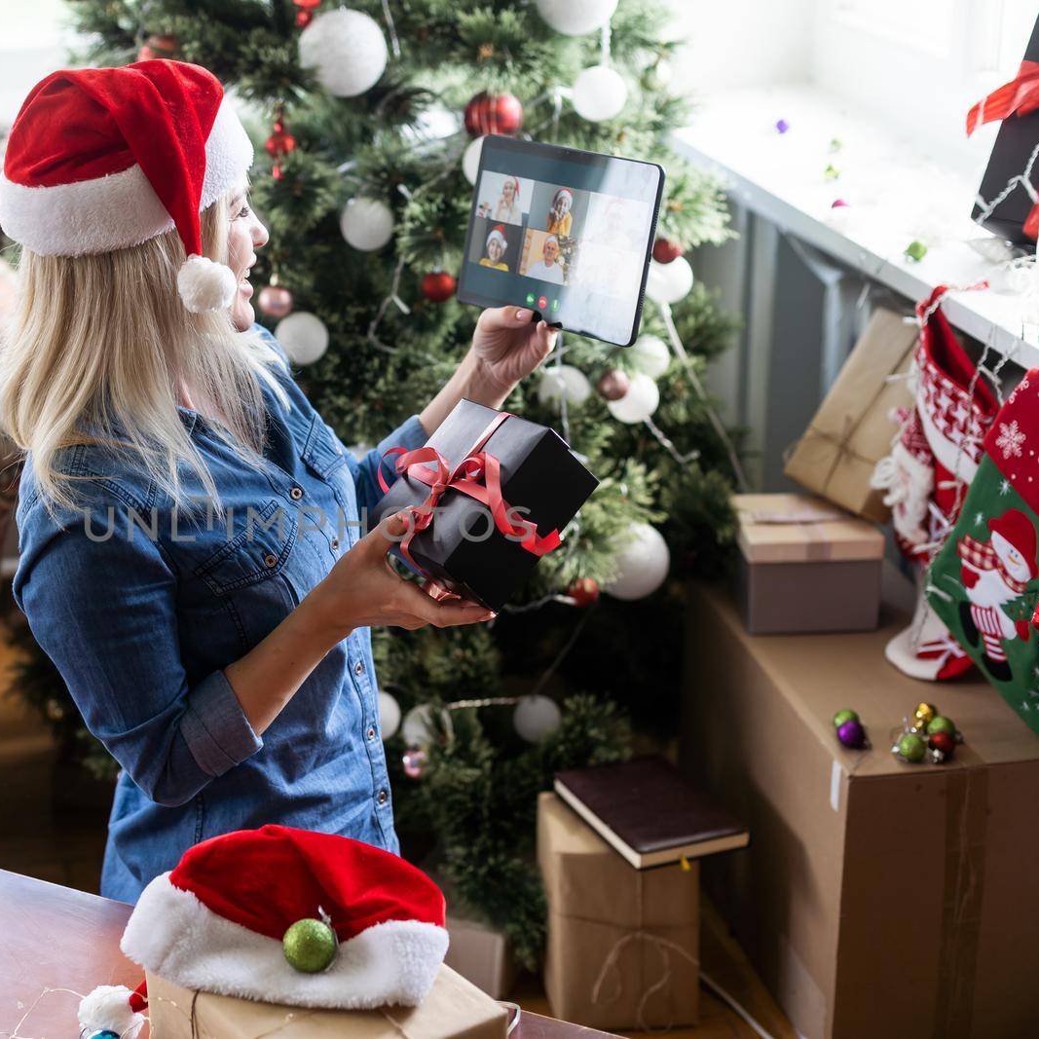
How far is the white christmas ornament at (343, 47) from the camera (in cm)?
174.5
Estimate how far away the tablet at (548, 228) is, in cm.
135.5
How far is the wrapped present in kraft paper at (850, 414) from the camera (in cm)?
183.9
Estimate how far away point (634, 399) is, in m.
1.87
